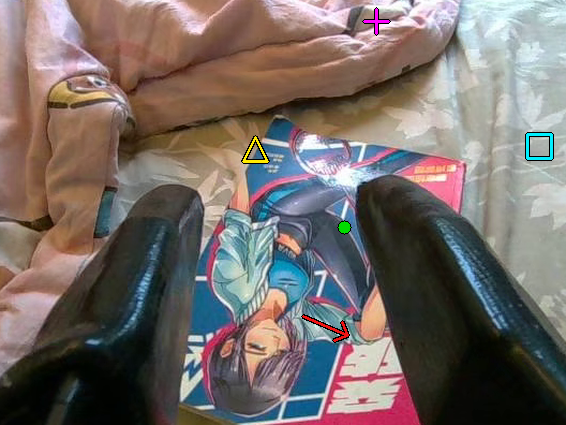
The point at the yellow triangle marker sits 33.0 cm from the camera.
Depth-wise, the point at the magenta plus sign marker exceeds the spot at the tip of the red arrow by 11.9 cm.
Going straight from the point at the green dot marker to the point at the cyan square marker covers 16.9 cm.
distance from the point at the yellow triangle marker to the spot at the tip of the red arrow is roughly 16.1 cm
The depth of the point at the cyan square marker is 31.7 cm.
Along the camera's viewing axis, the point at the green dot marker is 27.4 cm out.
